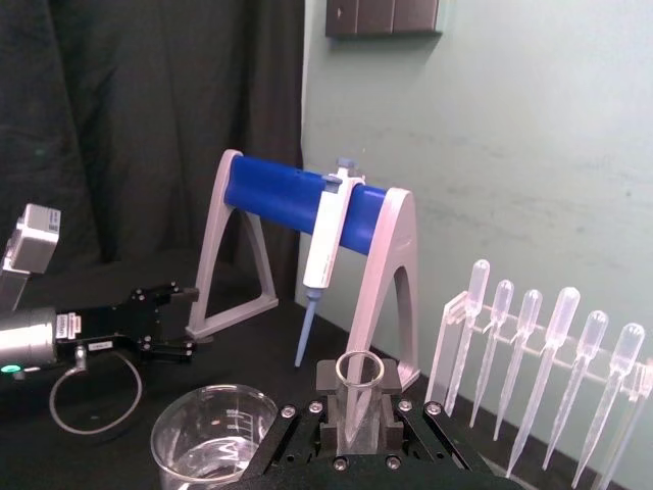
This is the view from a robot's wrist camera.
how about the spot at x=560, y=179, is it farther than 100 cm from the camera
[A] Yes
[B] No
=> B
how about the spot at x=291, y=89, is it farther than 40 cm from the camera
[A] No
[B] Yes
=> B
how about the spot at x=233, y=382, is it farther than 83 cm from the camera
[A] No
[B] Yes
=> A
